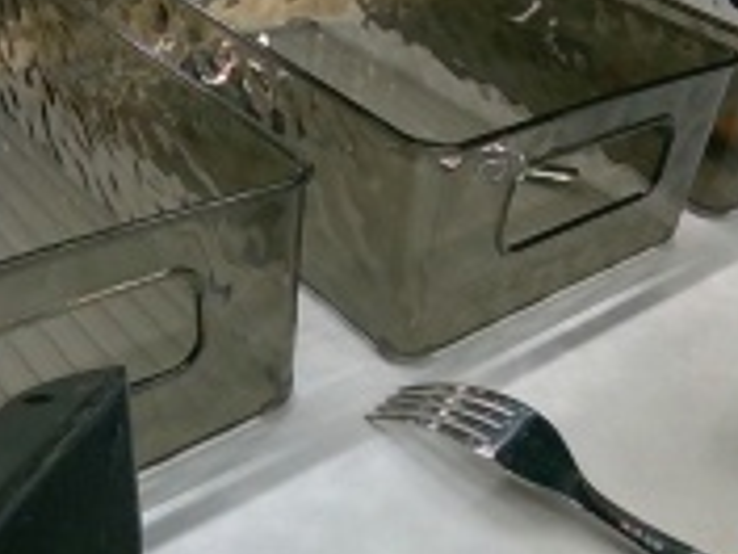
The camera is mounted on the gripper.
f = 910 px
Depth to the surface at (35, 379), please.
27 centimeters.
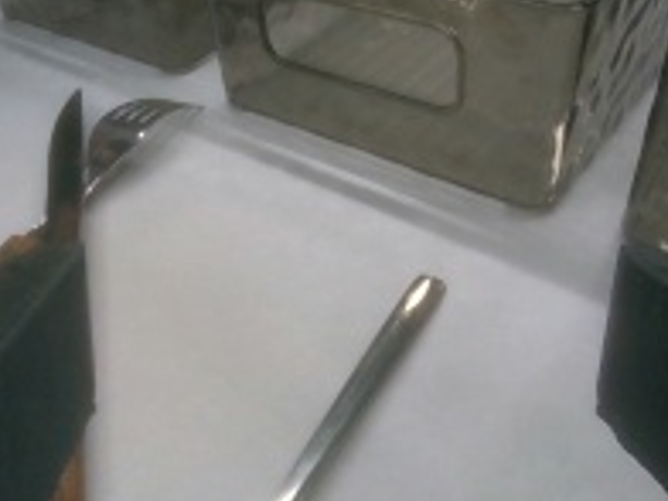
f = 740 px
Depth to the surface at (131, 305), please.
24 centimeters.
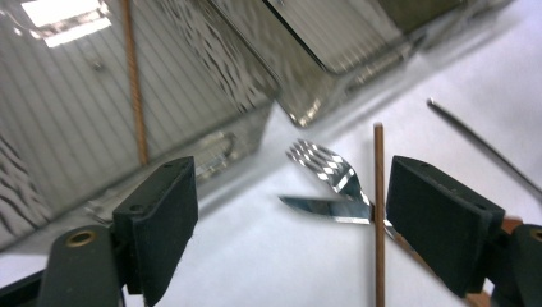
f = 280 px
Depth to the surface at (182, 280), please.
18 centimeters.
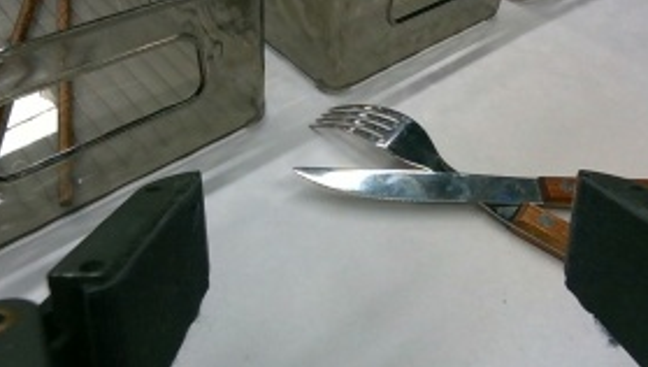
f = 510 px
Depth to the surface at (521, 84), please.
28 centimeters.
